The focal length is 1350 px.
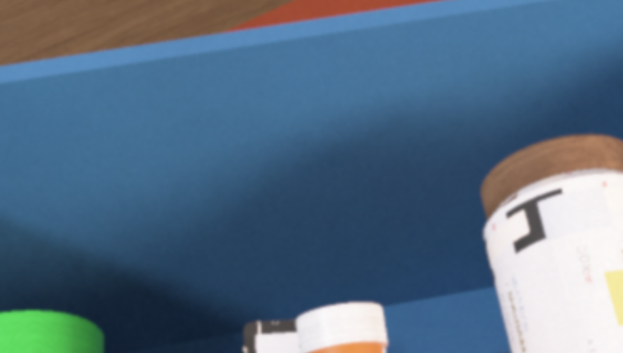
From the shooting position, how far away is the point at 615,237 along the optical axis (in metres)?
0.48

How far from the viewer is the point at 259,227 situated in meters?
0.61

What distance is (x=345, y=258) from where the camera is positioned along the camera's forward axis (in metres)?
0.64

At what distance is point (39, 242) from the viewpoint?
593 millimetres

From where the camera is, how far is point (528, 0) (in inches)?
20.11

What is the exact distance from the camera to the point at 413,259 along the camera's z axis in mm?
653

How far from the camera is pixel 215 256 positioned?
623 millimetres

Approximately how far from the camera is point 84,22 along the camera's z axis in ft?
6.64
